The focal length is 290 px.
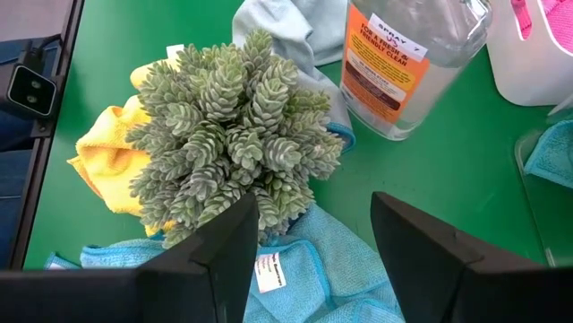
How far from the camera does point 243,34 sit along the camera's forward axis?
1.048ft

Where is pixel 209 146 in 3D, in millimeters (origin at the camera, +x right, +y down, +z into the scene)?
(-41, -8, 158)

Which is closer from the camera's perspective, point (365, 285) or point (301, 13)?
point (365, 285)

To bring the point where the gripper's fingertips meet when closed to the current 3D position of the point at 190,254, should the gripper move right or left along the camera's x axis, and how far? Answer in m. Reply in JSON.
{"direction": "left", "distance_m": 0.031}

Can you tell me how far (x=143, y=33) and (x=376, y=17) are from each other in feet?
1.042

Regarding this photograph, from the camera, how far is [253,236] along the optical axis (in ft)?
0.310

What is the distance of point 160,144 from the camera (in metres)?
0.176

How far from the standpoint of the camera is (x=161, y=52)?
14.05 inches

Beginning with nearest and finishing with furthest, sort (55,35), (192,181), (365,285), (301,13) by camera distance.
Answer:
(192,181) → (365,285) → (301,13) → (55,35)

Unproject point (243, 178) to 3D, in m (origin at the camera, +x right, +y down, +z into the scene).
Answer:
(-0.024, 0.010, 0.167)

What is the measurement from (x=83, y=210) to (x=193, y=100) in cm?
22.6

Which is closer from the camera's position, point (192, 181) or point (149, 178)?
point (192, 181)

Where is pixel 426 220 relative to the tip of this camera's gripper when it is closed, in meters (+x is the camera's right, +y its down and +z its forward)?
(0.028, -0.002, -0.030)

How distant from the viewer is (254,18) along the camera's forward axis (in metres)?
0.294

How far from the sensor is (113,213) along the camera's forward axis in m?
0.303

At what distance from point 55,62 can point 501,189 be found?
52.5 cm

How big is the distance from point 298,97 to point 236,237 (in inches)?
5.34

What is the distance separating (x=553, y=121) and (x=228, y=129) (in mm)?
307

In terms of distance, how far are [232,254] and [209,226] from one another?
0.034ft

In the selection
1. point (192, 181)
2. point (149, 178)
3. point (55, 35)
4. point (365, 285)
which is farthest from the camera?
point (55, 35)

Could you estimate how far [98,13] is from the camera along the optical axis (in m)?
0.390

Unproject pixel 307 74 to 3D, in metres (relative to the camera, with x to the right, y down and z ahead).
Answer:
(0.022, -0.085, 0.288)

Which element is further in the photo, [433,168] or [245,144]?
[433,168]

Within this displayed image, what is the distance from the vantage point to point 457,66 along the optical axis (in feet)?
0.542

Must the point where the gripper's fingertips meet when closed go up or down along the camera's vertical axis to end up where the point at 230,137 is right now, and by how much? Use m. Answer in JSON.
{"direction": "up", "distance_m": 0.031}

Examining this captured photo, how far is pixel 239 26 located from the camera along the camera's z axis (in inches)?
12.60

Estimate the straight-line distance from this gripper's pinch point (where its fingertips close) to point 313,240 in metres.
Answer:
0.147
